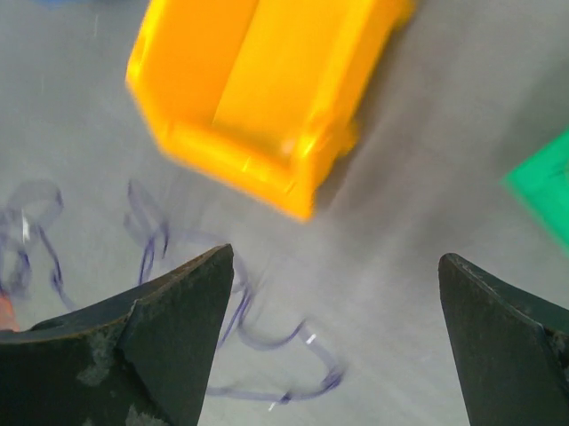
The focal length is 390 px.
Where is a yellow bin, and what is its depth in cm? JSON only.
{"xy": [249, 68], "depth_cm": 27.6}
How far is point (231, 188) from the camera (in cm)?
28.6
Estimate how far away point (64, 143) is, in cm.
32.3
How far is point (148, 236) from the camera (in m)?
0.307
